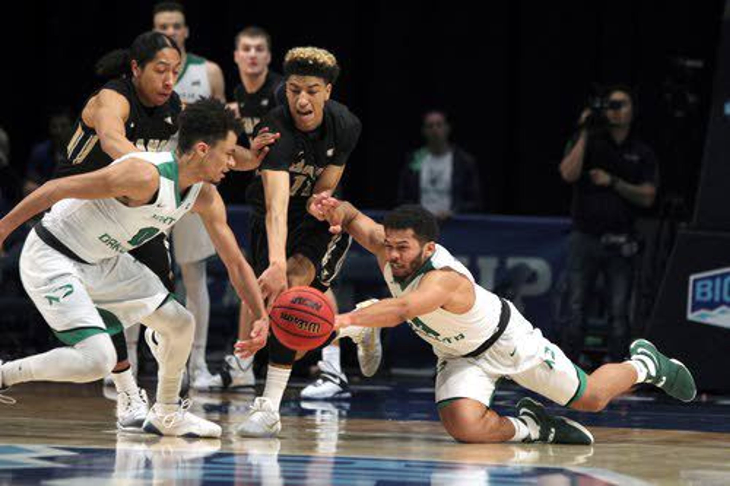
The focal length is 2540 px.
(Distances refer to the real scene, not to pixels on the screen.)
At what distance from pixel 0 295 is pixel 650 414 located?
251 inches

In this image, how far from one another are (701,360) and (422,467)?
5964mm

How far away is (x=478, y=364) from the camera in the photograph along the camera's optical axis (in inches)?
460

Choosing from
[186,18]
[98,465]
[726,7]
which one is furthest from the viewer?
[186,18]

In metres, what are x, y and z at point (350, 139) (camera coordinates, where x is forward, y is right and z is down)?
(13.33, -0.07, -0.55)

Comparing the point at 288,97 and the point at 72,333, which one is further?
the point at 288,97

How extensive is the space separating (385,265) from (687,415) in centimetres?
266

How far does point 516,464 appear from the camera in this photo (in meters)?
9.98

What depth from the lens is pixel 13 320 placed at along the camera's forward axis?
18.2 metres

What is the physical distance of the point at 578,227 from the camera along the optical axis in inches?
677

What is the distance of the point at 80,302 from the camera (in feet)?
34.9

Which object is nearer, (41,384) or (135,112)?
(135,112)

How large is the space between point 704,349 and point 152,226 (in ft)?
17.8

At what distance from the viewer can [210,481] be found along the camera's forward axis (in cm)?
873

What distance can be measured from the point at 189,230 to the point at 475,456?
215 inches

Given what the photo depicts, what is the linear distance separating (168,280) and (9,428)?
168cm

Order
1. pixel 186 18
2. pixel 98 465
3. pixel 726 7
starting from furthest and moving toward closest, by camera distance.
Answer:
pixel 186 18, pixel 726 7, pixel 98 465

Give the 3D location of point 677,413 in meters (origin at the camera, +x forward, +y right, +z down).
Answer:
(13.96, 1.72, 0.94)

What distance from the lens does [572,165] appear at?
17081 millimetres

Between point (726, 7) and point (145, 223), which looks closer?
point (145, 223)

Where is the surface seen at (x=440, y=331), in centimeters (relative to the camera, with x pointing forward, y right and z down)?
(1145, 34, 40)

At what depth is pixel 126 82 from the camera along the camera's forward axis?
12.8 m

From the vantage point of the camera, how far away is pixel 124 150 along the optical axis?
12.0 meters
